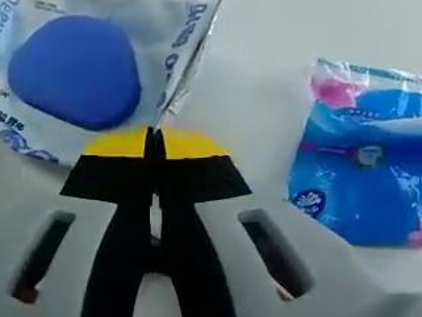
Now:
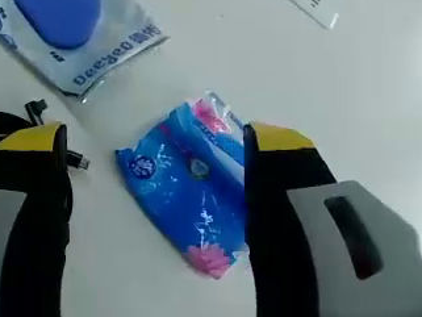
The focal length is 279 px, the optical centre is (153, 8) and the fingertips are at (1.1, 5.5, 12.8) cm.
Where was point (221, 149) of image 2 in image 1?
[374, 116]
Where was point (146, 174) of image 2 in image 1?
[317, 208]
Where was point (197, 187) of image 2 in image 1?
[381, 173]
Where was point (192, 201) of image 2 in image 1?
[387, 190]
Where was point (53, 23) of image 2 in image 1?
[83, 96]
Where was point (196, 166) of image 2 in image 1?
[365, 155]
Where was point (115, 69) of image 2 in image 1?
[169, 108]
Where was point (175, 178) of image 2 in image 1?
[349, 184]
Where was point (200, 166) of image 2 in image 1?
[369, 151]
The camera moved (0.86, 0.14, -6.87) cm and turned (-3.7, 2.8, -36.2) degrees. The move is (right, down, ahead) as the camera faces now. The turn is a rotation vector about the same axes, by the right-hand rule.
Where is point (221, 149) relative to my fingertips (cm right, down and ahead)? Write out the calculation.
Same point in image 1: (374, 116)
Lens distortion: too large to triangulate
Depth by eye: about 17.5 cm
Right of the camera: about 4.8 cm
Down from the camera: about 10.0 cm
Offset = (right, down, depth) - fingertips = (4.8, 10.0, 17.5) - (1.1, 5.5, 12.8) = (3.7, 4.5, 4.7) cm
Between the fingers? no
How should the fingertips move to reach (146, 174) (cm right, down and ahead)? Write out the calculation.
Same point in image 1: (317, 208)
Lens distortion: too large to triangulate
Depth by eye: about 17.0 cm
Right of the camera: about -0.5 cm
Down from the camera: about 11.6 cm
Offset = (right, down, depth) - fingertips = (-0.5, 11.6, 17.0) - (1.1, 5.5, 12.8) = (-1.6, 6.1, 4.2) cm
Between the fingers? no
